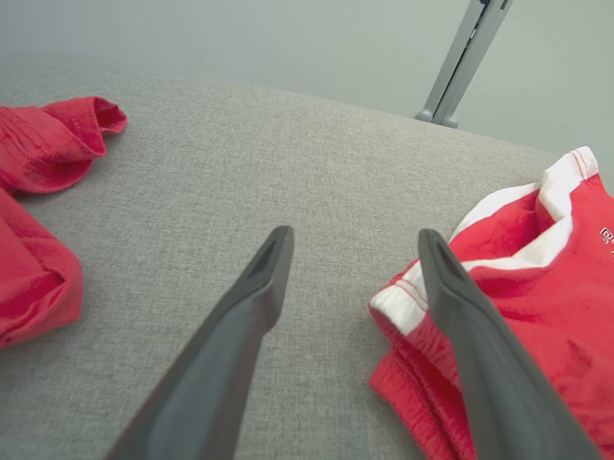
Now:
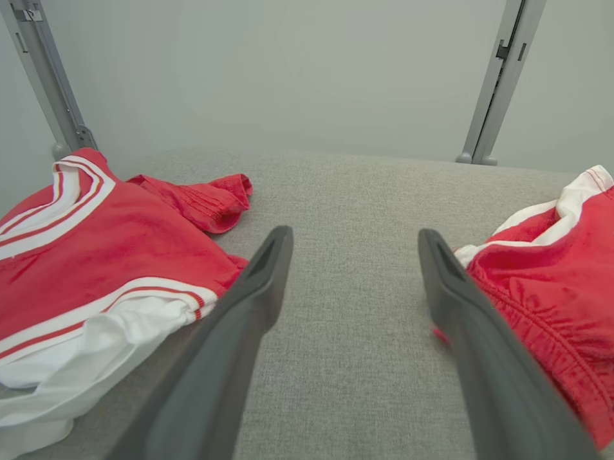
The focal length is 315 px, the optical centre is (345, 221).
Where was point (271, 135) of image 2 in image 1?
[197, 54]
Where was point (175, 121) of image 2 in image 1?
[66, 17]
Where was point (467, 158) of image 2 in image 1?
[428, 116]
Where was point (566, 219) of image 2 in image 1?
[564, 223]
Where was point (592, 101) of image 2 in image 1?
[565, 71]
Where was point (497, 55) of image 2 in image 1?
[479, 0]
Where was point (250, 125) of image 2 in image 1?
[169, 36]
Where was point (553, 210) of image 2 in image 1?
[532, 198]
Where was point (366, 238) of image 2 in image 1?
[289, 217]
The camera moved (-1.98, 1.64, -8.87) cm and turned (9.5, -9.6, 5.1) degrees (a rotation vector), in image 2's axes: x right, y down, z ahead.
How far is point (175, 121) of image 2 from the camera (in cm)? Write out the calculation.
In image 1: (66, 17)
Lens distortion: too large to triangulate
Depth by eye ~ 76.1 cm
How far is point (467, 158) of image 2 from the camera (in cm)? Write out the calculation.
In image 1: (428, 116)
Lens distortion: small
With the camera's turn undone = (428, 116) rotated by (-9.5, 9.6, -5.1) degrees = (475, 158)
Parallax in x = 475 - 467 = 8 px, too small to triangulate
Depth by eye ~ 79.3 cm
